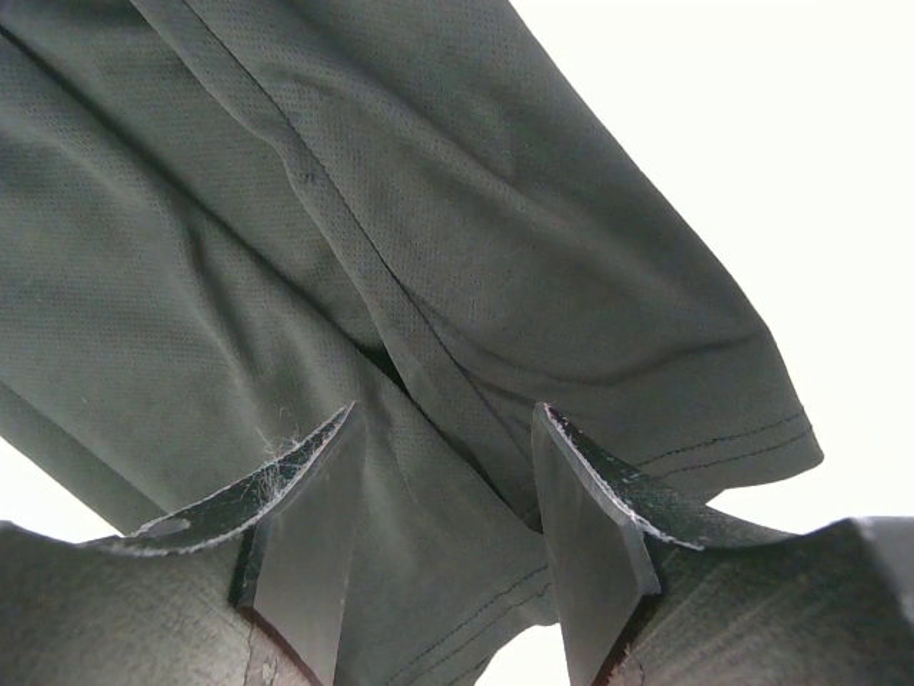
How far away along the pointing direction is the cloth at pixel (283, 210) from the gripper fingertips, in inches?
2.5
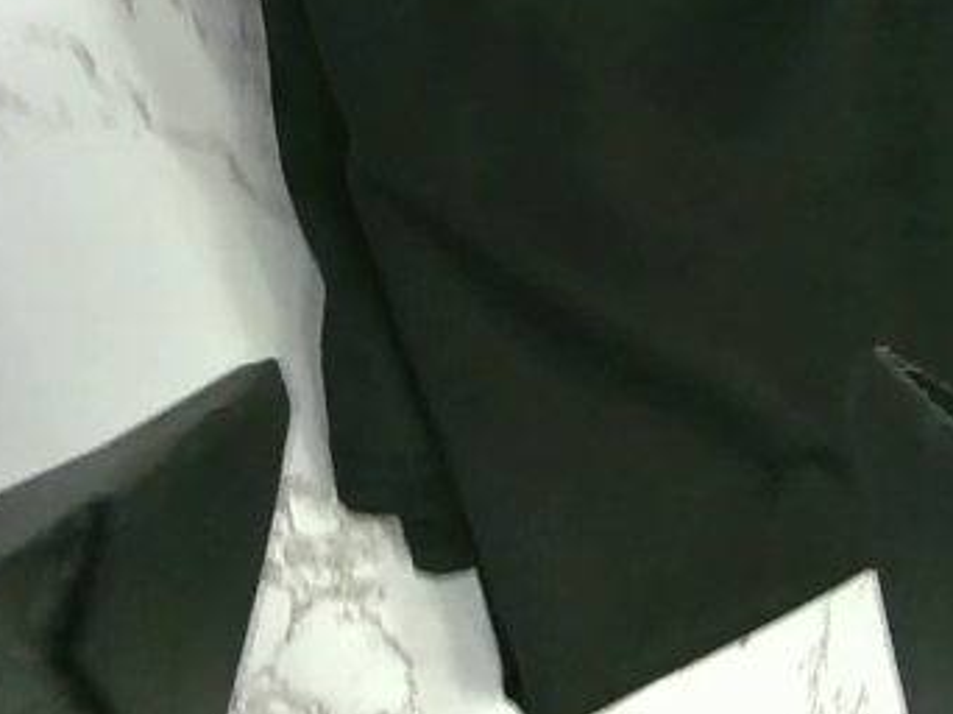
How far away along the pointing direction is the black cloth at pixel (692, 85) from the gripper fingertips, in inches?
4.5
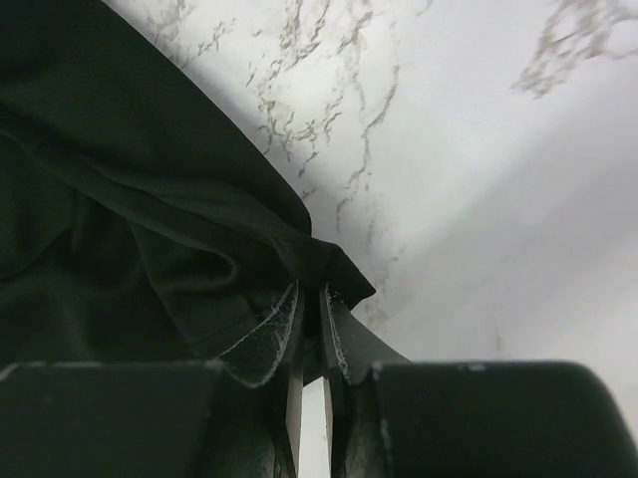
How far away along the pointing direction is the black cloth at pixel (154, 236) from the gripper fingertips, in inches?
1.1
